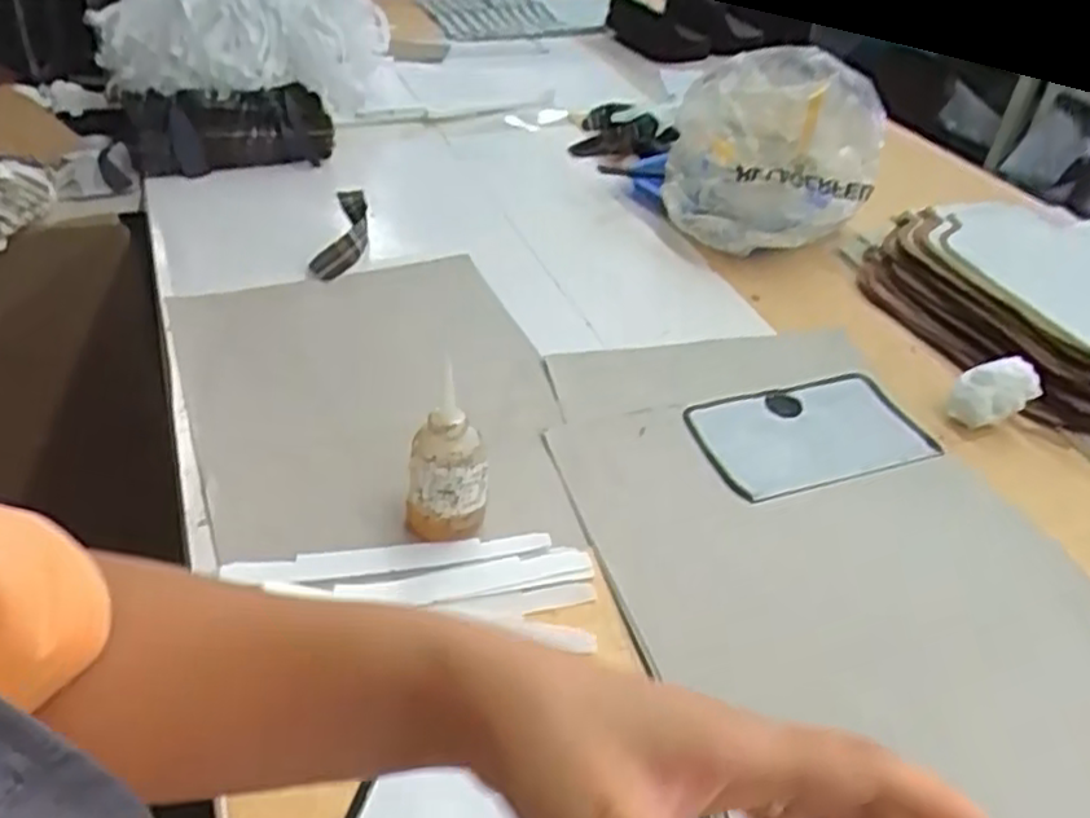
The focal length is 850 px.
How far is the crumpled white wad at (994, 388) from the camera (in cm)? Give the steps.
Endpoints: (947, 414), (1035, 370)
True span ≈ 9.6 cm
Span in pixels = sqrt((1035 - 947)^2 + (414 - 370)^2) = 98 px
Depth = focal length * true span / span in pixels = 850 * 9.6 / 98 = 83.3 cm
